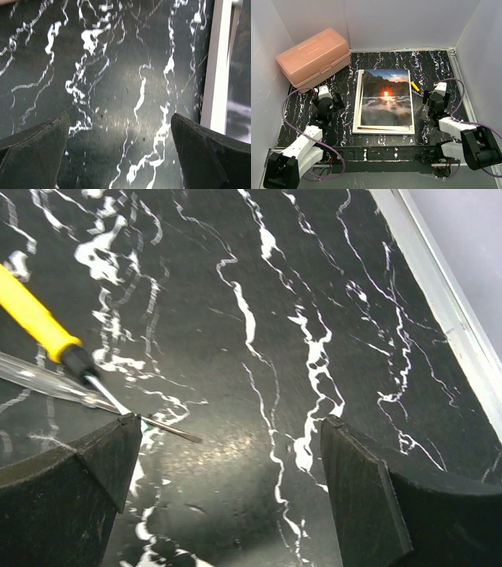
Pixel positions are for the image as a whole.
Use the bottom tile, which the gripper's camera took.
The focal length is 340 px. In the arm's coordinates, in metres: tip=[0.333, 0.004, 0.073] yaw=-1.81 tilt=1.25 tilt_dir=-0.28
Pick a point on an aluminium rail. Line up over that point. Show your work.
Aluminium rail: pixel (462, 339)
Where the gripper would land: (219, 447)
Gap right in the image ~ 0.188 m
Gap up in the image ~ 0.088 m
Image right, in the arm's axes = (cos(yaw), sin(yaw)) = (cos(-1.81), sin(-1.81)) = (-0.237, -0.972)
Image up, in the arm's axes = (-sin(yaw), cos(yaw)) = (0.972, -0.237)
Move = gap right * image right + gap up * image up = 0.188 * (-0.237, -0.972) + 0.088 * (0.972, -0.237) = (0.041, -0.204) m
New position = tip + move = (0.333, 0.004) + (0.041, -0.204) = (0.374, -0.200) m
Distance to move = sqrt(0.041**2 + (-0.204)**2) = 0.208 m
Lined up before the move (within 0.02 m)? 0.208 >= 0.02, so no
